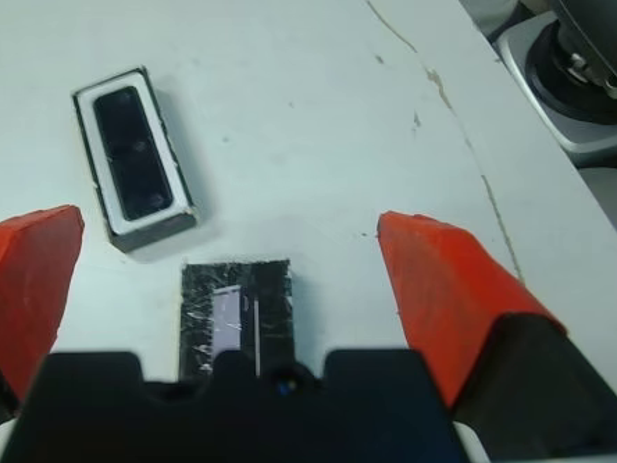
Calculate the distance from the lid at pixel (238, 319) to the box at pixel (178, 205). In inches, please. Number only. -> 3
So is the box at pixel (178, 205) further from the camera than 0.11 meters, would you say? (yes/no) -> Yes.
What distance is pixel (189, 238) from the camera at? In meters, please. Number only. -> 0.25
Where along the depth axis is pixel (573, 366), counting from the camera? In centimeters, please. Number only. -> 7
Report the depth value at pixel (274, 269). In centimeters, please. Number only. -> 22
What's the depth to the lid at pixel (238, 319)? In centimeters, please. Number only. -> 21
